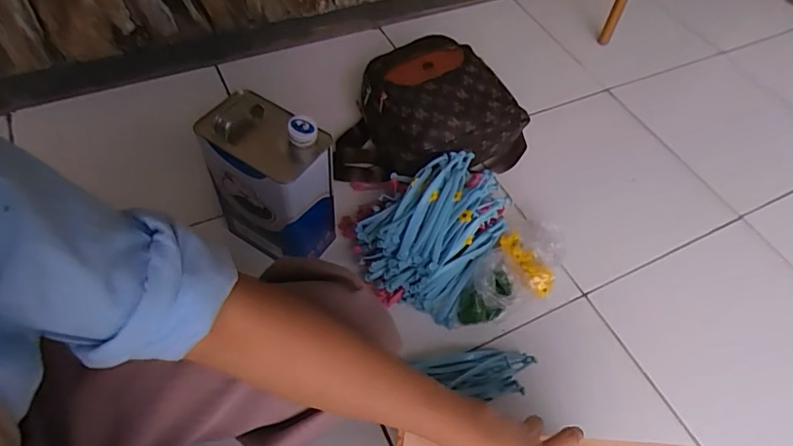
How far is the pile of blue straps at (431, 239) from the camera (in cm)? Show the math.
Edge pixels: (448, 152), (448, 327)
Physical size ~ 28.5 cm
Size in the image = 327 - 152 = 175 px
Focal length ~ 490 px
Depth = focal length * physical size / size in the image = 490 * 28.5 / 175 = 79.8 cm
